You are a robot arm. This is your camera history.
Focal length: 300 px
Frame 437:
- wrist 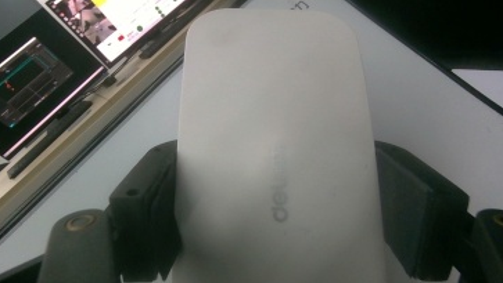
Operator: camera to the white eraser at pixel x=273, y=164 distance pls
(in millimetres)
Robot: roughly 88 millimetres
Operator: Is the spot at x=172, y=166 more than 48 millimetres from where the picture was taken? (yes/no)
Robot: yes
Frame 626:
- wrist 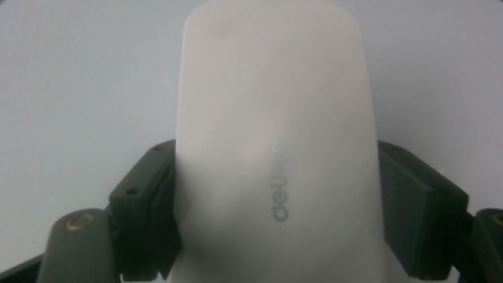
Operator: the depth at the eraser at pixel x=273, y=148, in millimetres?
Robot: roughly 89 millimetres
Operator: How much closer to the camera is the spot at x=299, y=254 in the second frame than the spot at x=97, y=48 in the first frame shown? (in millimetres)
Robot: 1302 millimetres
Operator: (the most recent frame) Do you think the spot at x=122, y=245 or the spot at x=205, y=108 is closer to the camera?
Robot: the spot at x=122, y=245
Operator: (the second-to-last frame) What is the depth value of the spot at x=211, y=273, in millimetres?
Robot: roughly 81 millimetres
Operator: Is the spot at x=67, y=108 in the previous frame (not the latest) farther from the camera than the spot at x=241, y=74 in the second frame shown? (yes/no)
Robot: yes
